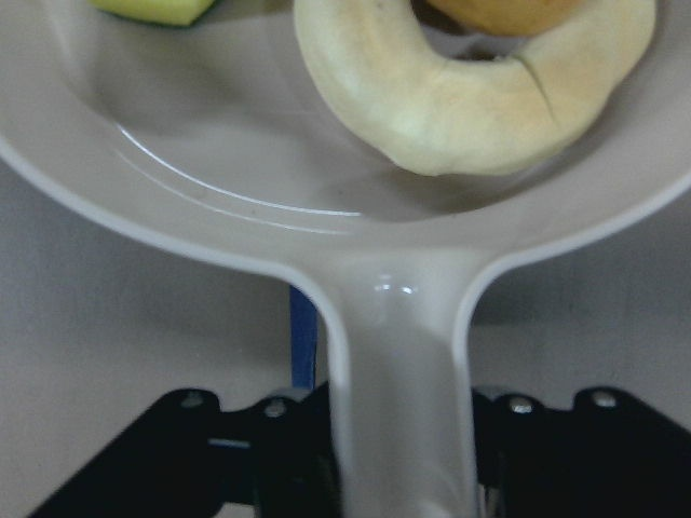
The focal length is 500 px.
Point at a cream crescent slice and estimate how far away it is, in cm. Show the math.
Pixel: (439, 113)
Opposite edges: (316, 87), (615, 87)
Apparent size = 615 - 316 = 299 px
Actual size ≈ 9.0 cm
Distance = focal length · actual size / apparent size = 500 · 9.0 / 299 = 15.1 cm
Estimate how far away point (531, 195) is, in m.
0.159
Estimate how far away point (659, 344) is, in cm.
19.8
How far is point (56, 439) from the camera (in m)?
0.178
